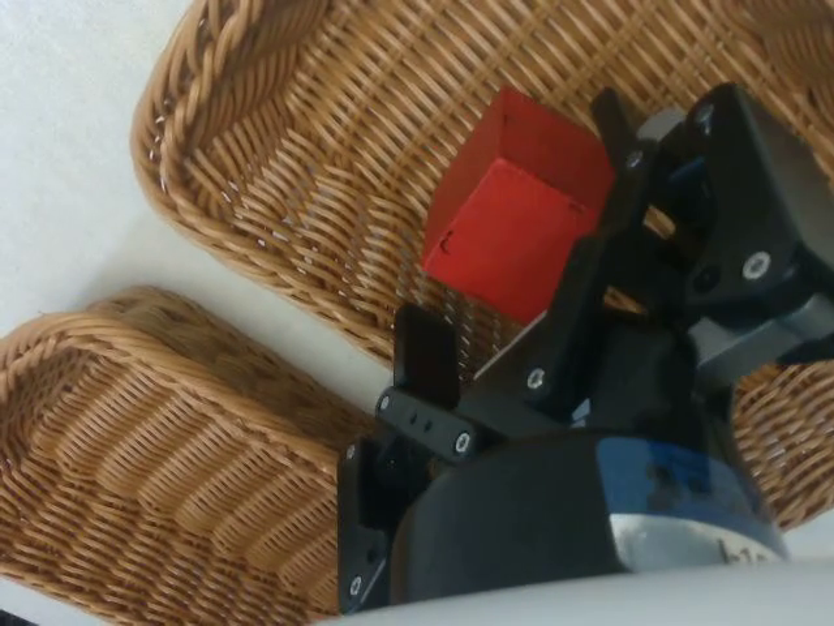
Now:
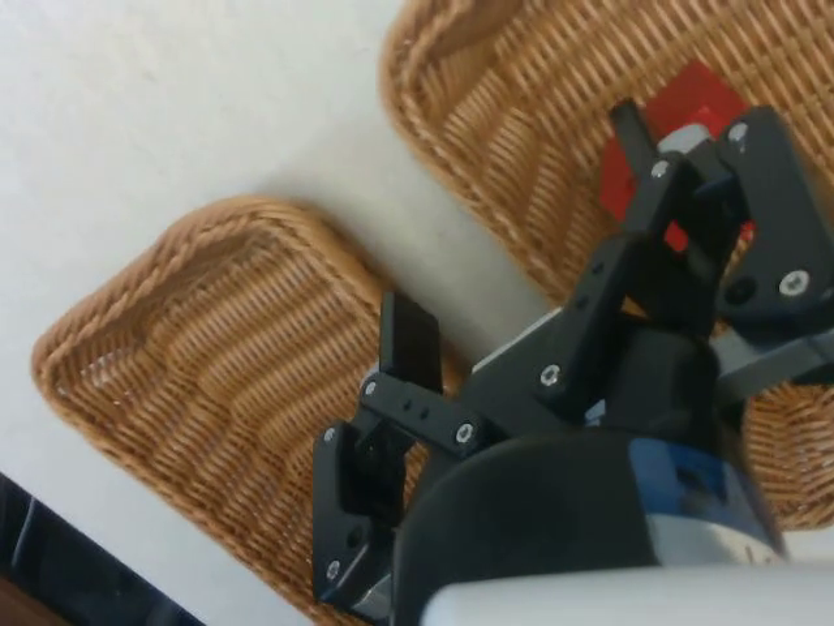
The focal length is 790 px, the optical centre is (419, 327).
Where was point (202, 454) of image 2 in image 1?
[115, 553]
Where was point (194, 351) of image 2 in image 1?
[81, 452]
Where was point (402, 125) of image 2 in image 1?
[181, 225]
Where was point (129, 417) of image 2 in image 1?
[26, 533]
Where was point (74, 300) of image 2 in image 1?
out of view
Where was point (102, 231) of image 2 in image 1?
out of view
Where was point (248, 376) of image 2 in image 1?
[144, 466]
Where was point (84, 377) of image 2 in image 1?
out of view
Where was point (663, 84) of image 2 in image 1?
[481, 115]
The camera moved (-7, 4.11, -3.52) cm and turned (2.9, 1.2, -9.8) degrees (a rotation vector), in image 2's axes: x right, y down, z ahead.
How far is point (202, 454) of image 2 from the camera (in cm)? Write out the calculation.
In image 1: (115, 553)
Lens distortion: small
Without the rotation = (115, 553) rotated by (-2.9, -1.2, 9.8) degrees = (53, 541)
Shift in x = 53 - 202 = -149 px
Pixels from centre = 53 - 419 = -366 px
Depth = (focal length * move right - pixels from centre * move ahead) / shift = (790 * (-7) - (-366) * (-3.52)) / (-149) = (-5530 - 1288.32) / (-149) = -6818.32 / (-149) = 45.8 cm
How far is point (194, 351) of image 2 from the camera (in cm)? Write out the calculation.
In image 1: (81, 452)
Lens distortion: small
Without the rotation = (81, 452) rotated by (-2.9, -1.2, 9.8) degrees = (39, 432)
Shift in x = 39 - 194 = -155 px
Pixels from centre = 39 - 419 = -380 px
Depth = (focal length * move right - pixels from centre * move ahead) / shift = (790 * (-7) - (-380) * (-3.52)) / (-155) = (-5530 - 1337.6) / (-155) = -6867.6 / (-155) = 44.3 cm
